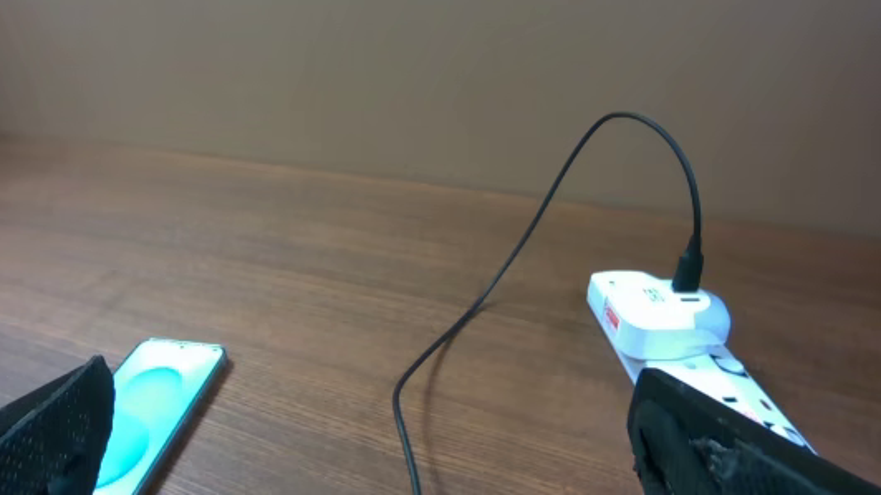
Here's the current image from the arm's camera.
Prompt: Robot, how far are your fingertips from the phone? Reply in plain English.
Response: Looks like 30.6 cm.

Prompt: If the gripper moves 30 cm in the direction it points, is it still short of the white plug at (663, 323), or not?
Response: nope

Prompt: The gripper must shift which way to line up with the white plug at (663, 323), left or right? Reply in plain English.
Response: I'm going with right.

